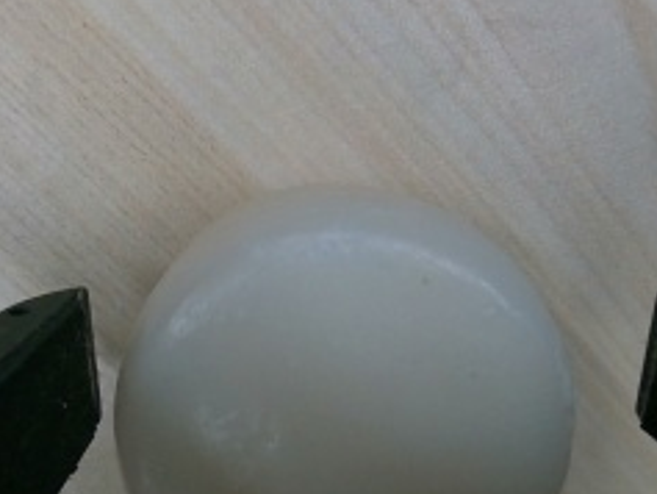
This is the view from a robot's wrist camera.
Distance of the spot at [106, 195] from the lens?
10.5 cm.
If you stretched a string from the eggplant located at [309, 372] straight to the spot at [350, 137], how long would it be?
Can't see any eggplant.
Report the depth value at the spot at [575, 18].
10.9 cm.
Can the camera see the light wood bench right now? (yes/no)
Yes.
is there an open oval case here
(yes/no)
No.
